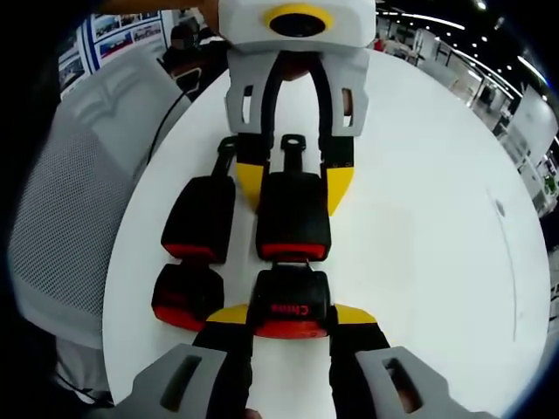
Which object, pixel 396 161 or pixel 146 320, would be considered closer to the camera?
pixel 146 320

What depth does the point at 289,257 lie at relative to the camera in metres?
0.132

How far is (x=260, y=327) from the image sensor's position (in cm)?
10.0

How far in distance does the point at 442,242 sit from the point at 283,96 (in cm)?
33.3

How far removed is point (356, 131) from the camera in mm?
121

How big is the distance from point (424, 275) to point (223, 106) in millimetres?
375

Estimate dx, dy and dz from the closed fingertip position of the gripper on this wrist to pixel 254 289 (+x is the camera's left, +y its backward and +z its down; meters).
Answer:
(0.025, 0.008, -0.013)

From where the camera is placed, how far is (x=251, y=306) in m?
0.105

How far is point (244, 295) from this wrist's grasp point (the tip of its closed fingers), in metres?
0.037

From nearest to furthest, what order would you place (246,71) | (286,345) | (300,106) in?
(246,71) → (286,345) → (300,106)

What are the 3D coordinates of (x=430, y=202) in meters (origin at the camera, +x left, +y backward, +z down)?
(-0.178, -0.177, -0.018)

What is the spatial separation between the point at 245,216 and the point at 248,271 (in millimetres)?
52

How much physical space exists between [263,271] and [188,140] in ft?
0.724

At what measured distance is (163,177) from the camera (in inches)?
7.67

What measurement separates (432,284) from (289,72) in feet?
0.759

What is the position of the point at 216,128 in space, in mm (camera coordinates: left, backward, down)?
(102, -238, -130)

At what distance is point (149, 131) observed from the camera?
239mm

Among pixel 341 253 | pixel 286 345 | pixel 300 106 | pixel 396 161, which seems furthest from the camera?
pixel 300 106

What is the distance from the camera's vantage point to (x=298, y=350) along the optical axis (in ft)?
0.375

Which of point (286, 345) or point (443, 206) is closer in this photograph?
point (286, 345)

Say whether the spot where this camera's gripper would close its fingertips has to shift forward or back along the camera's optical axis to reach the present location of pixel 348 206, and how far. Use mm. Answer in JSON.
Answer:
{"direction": "forward", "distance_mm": 48}

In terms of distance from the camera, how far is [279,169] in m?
0.194

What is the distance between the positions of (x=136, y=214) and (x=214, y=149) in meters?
0.128

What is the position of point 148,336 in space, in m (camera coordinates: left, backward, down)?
(0.127, -0.109, 0.111)

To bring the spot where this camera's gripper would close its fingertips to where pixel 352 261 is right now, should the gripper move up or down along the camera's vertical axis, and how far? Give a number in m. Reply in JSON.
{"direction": "up", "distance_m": 0.024}

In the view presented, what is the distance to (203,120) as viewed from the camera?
0.831 feet

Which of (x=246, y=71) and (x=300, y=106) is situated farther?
(x=300, y=106)
